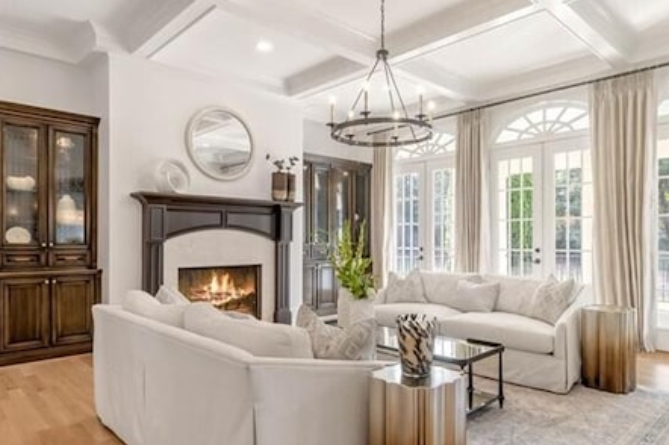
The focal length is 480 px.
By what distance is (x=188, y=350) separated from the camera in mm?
2105

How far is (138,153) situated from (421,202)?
13.5 feet

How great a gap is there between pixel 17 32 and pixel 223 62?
73.0 inches

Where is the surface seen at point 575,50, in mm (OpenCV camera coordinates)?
(2525, -1780, 5053)

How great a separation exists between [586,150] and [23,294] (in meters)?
6.11

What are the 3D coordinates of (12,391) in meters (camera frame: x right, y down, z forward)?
(-2.49, 1.32, 3.80)

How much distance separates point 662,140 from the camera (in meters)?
4.97

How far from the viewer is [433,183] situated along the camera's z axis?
734 centimetres

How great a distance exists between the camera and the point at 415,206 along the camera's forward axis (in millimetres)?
7610

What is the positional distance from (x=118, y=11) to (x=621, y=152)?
16.6 feet

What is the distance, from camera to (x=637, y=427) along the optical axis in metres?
2.84

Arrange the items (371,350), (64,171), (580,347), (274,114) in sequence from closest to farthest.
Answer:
(371,350) → (580,347) → (64,171) → (274,114)

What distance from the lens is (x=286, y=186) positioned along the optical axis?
6117 mm

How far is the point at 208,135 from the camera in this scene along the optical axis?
5721 mm

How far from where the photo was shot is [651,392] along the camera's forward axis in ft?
11.4

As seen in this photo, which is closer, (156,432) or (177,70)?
(156,432)

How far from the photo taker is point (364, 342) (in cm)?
208

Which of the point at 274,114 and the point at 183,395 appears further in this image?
the point at 274,114

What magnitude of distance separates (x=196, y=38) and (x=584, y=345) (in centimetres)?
445

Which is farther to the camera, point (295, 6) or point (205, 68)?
point (205, 68)

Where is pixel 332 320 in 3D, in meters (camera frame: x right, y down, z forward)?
(-0.02, 1.39, 6.73)

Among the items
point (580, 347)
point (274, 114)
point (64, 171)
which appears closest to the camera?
point (580, 347)

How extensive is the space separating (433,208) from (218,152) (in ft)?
10.8
